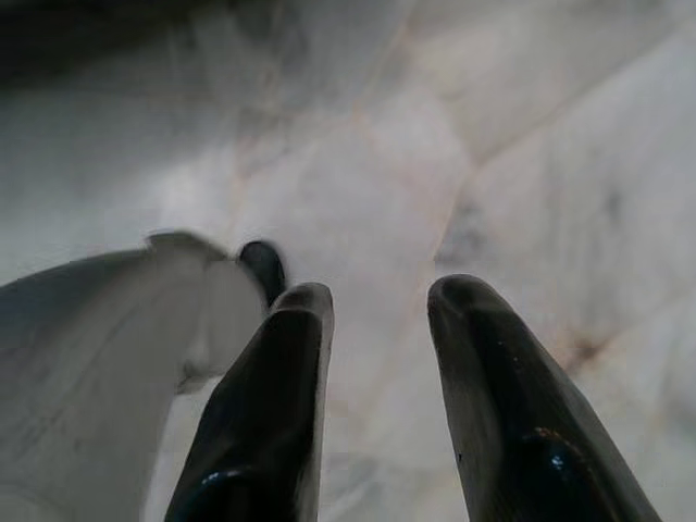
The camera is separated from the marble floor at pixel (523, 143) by 589 mm.
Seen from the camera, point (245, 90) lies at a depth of 569 mm.
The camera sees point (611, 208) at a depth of 598 mm.
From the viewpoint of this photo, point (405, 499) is 625 mm away.
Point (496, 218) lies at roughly 595 mm from the camera.
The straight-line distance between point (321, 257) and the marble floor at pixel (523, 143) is 315 mm.
